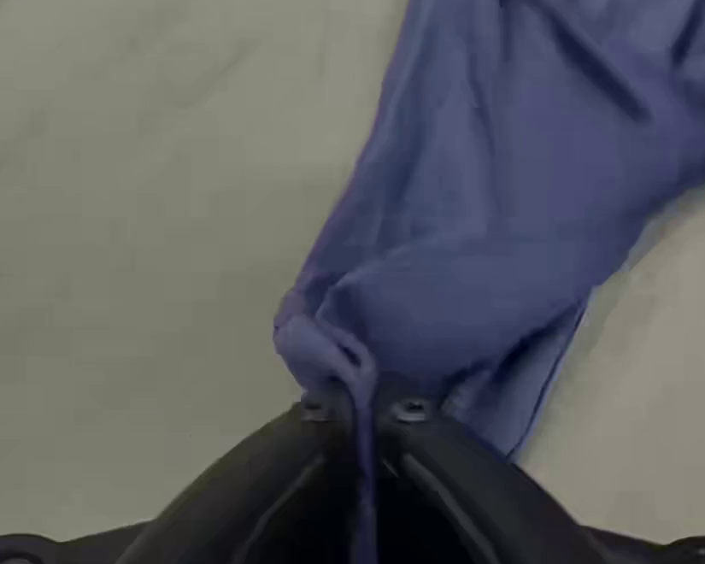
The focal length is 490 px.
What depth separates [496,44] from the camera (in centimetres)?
21.8

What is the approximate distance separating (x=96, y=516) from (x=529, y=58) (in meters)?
0.27

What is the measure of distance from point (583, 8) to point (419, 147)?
5.45 inches

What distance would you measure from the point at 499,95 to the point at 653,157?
0.08m

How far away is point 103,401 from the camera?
0.552 feet

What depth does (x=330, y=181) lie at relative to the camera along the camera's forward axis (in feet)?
0.65

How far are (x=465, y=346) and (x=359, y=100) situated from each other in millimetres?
136

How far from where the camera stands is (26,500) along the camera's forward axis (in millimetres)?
152

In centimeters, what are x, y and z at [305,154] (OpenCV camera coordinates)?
(-2.1, -5.5, 20.5)

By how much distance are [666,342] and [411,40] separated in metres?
0.18

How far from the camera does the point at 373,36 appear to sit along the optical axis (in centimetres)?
23.4

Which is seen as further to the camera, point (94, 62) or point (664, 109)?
point (94, 62)

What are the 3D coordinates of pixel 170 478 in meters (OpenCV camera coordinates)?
(-0.061, 0.071, 0.156)

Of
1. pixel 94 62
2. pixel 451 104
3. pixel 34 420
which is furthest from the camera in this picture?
pixel 94 62

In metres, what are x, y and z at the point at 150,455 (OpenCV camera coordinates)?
(-0.070, 0.064, 0.160)

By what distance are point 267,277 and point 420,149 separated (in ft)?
0.27

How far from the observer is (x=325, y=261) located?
0.18 meters

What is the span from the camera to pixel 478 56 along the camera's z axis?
0.707 ft

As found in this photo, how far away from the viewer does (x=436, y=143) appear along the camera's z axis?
0.20m

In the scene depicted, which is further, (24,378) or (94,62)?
(94,62)

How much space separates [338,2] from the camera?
250mm

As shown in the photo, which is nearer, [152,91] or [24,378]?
[24,378]

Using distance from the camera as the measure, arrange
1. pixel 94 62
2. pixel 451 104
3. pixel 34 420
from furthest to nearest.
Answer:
pixel 94 62, pixel 451 104, pixel 34 420
